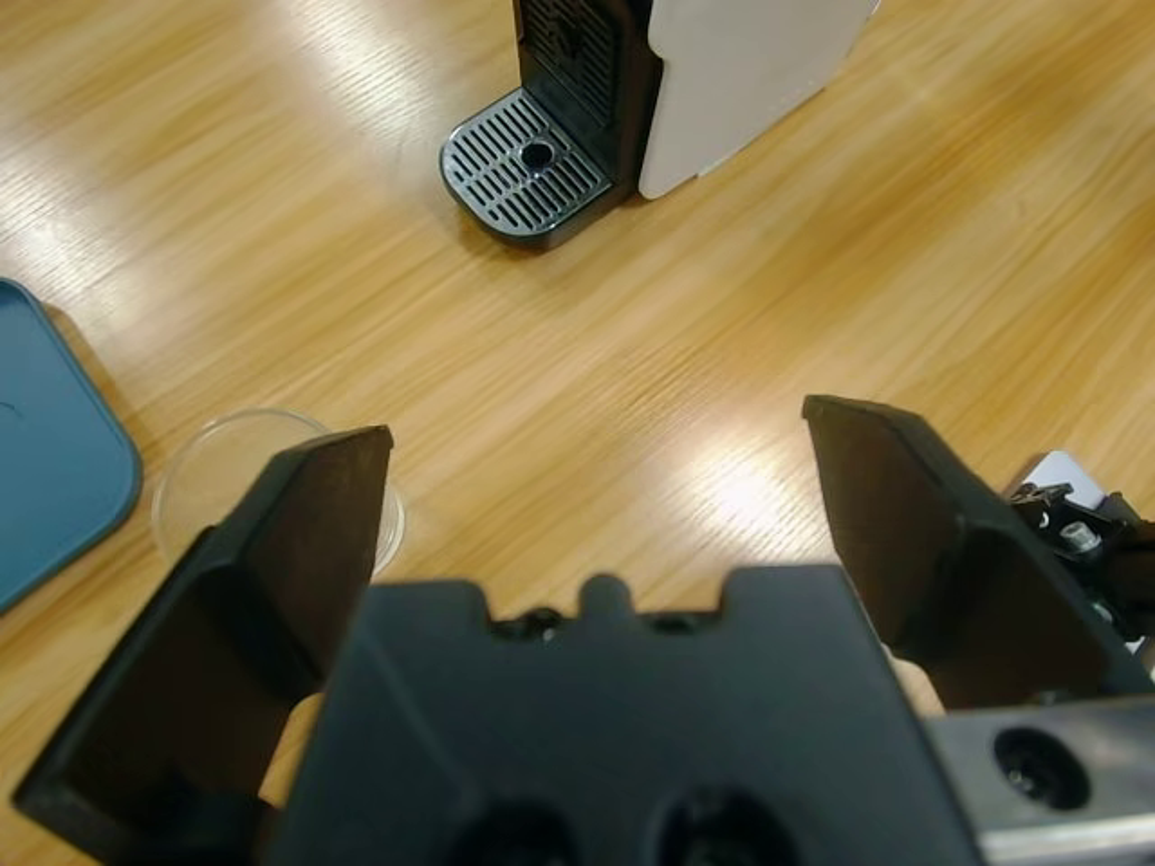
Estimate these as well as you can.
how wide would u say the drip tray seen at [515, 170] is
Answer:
8.2 centimetres
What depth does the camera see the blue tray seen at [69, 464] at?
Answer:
27.2 centimetres
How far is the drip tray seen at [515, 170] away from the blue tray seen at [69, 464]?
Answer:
28.4 centimetres
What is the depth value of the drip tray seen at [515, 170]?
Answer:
30.4 centimetres
